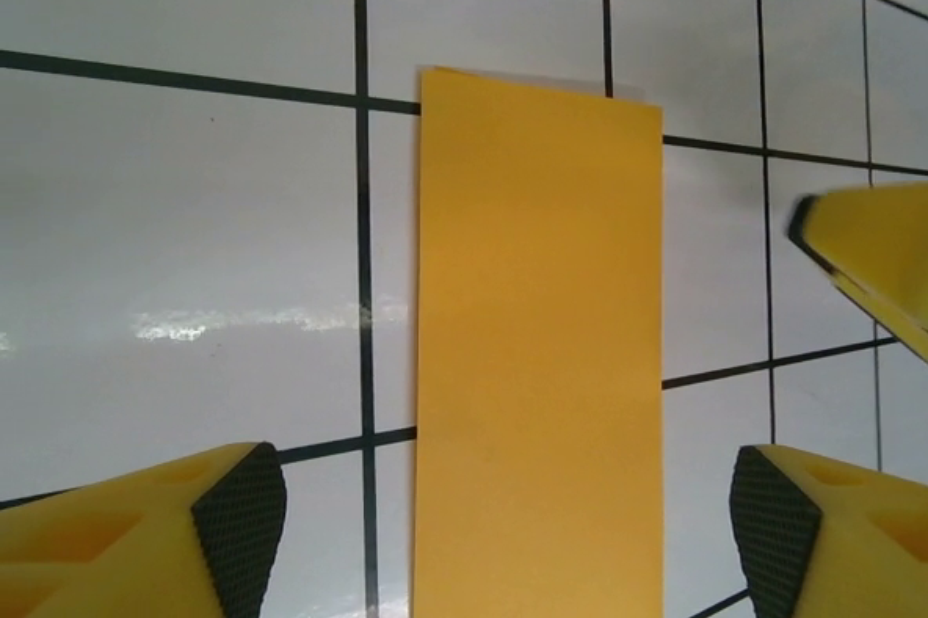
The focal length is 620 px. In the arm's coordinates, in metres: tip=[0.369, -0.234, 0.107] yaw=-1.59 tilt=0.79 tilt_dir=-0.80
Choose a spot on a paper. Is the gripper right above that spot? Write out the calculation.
Paper: at (538, 353)
Spot straight below the gripper: (307, 388)
Error right in the picture ≈ 0.080 m
Error up in the picture ≈ 0.005 m
Picture right, in the arm's axes = (cos(yaw), sin(yaw)) = (cos(-1.59), sin(-1.59)) = (-0.019, -1.000)
Picture up, in the arm's axes = (-sin(yaw), cos(yaw)) = (1.000, -0.019)
Move = error right * picture right + error up * picture up = 0.080 * (-0.019, -1.000) + 0.005 * (1.000, -0.019) = (0.003, -0.080) m
Target = tip + move = (0.369, -0.234) + (0.003, -0.080) = (0.372, -0.314) m
Distance to move = sqrt(0.003^2 + (-0.080)^2) = 0.080 m
Lined up (within 0.02 m)? 0.080 >= 0.02, so no
